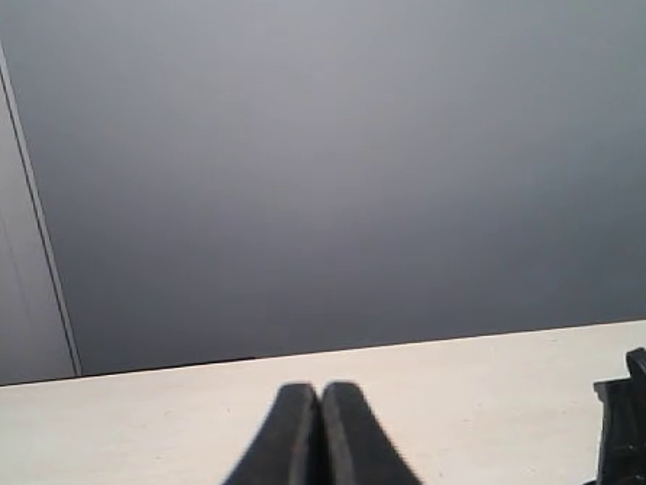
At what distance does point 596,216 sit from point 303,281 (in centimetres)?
46.1

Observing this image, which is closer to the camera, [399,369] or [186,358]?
[399,369]

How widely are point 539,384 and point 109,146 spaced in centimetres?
65.6

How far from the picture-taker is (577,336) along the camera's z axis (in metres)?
0.872

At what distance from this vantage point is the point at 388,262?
1.118m

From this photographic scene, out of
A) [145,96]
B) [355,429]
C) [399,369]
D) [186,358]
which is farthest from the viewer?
[186,358]

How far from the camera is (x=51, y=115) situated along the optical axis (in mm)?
991

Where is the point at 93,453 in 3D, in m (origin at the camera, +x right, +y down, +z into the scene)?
(-0.237, 0.218, 0.735)

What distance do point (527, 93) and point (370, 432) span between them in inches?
39.22

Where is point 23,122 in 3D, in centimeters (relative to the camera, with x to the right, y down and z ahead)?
(-41.6, -16.7, 99.2)

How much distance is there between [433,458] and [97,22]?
693 millimetres

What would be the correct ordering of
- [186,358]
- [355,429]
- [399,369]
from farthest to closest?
[186,358] → [399,369] → [355,429]

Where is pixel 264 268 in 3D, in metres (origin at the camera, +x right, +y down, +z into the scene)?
(-0.092, 0.041, 1.108)

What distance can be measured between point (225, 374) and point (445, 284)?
0.432 metres

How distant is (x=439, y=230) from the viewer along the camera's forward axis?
1101 mm

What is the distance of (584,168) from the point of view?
1.074m

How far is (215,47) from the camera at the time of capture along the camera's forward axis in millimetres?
969

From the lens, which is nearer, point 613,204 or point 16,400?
point 16,400

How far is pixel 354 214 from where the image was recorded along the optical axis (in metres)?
1.081

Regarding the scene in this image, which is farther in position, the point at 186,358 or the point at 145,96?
the point at 186,358

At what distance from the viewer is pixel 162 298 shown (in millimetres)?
1120

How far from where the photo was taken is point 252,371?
0.859 m

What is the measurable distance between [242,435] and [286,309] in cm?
40.9
